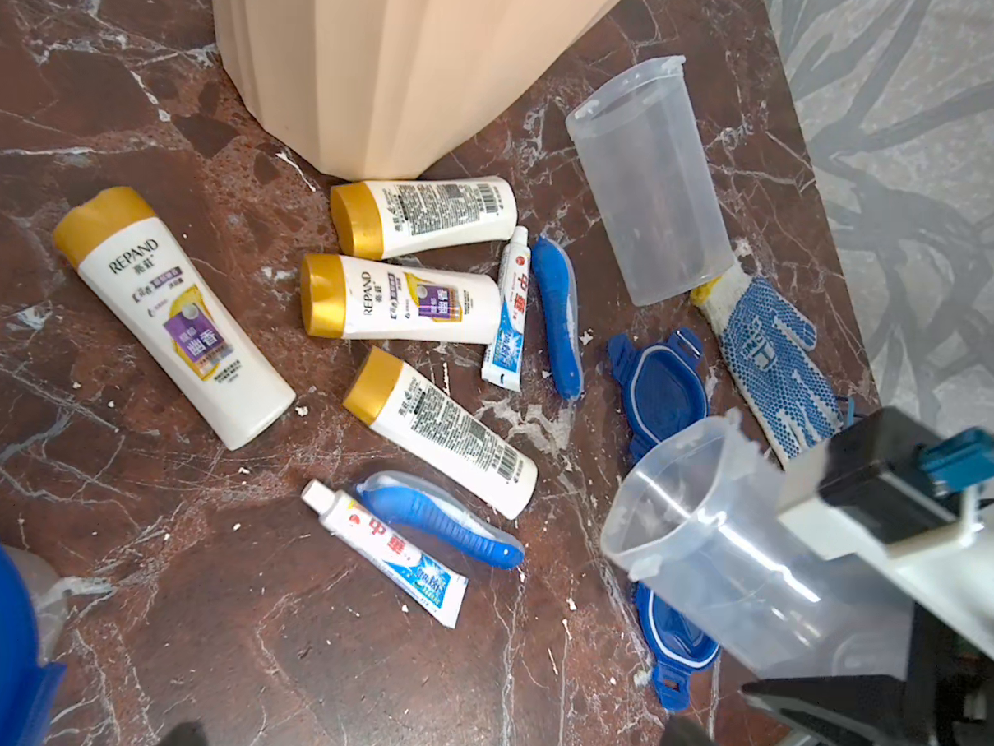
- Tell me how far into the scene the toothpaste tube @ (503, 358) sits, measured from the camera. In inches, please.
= 13.9
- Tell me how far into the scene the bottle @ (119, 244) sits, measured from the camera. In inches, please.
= 9.6
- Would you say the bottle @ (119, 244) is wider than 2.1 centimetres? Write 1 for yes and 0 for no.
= 1
